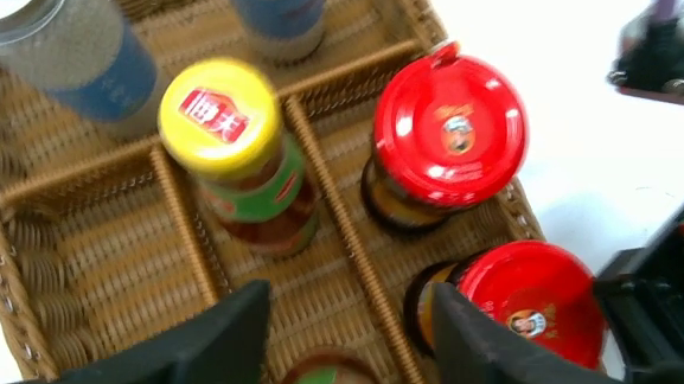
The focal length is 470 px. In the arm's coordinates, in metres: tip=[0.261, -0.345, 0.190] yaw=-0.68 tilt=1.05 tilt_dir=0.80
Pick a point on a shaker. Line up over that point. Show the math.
Shaker: at (64, 39)
Spot straight below the gripper: (321, 304)
Offset right in the picture ≈ -0.115 m
Offset up in the picture ≈ 0.106 m
Picture right, in the arm's axes = (cos(yaw), sin(yaw)) = (cos(-0.68), sin(-0.68)) = (0.778, -0.629)
Picture up, in the arm's axes = (-sin(yaw), cos(yaw)) = (0.629, 0.778)
Move = offset right * picture right + offset up * picture up = -0.115 * (0.778, -0.629) + 0.106 * (0.629, 0.778) = (-0.023, 0.155) m
Target = tip + move = (0.261, -0.345) + (-0.023, 0.155) = (0.238, -0.190) m
Length of the move = sqrt((-0.023)^2 + 0.155^2) = 0.157 m
Already lined up (within 0.02 m)? 0.157 >= 0.02, so no
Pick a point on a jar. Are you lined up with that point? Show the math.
Jar: at (449, 134)
Spot straight below the gripper: (321, 304)
Offset right in the picture ≈ 0.045 m
Offset up in the picture ≈ 0.066 m
Picture right, in the arm's axes = (cos(yaw), sin(yaw)) = (cos(-0.68), sin(-0.68)) = (0.778, -0.629)
Picture up, in the arm's axes = (-sin(yaw), cos(yaw)) = (0.629, 0.778)
Move = offset right * picture right + offset up * picture up = 0.045 * (0.778, -0.629) + 0.066 * (0.629, 0.778) = (0.077, 0.023) m
Target = tip + move = (0.261, -0.345) + (0.077, 0.023) = (0.338, -0.322) m
Length of the move = sqrt(0.077^2 + 0.023^2) = 0.080 m
Lined up (within 0.02 m)? 0.080 >= 0.02, so no
